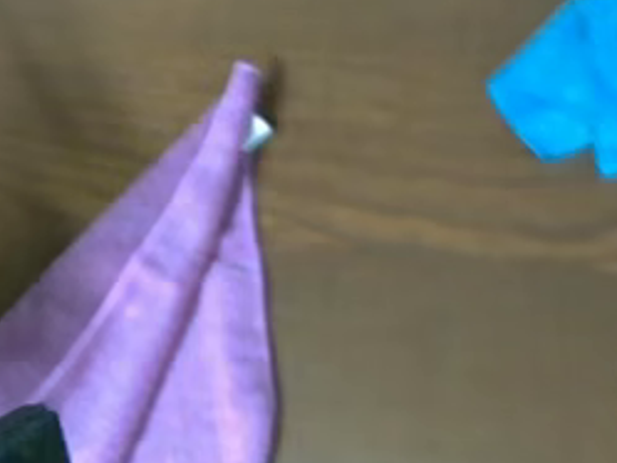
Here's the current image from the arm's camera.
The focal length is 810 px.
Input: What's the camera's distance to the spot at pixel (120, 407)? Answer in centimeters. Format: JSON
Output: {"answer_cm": 46.5}
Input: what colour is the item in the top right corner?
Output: it's bright blue.
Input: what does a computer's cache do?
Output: it keeps recently or often used data close at hand so it can be fetched faster.
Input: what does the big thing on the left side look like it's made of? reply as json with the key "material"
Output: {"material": "fabric"}
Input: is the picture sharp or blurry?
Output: pretty blurry
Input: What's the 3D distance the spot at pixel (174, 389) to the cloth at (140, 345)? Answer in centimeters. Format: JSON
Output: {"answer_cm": 3.2}
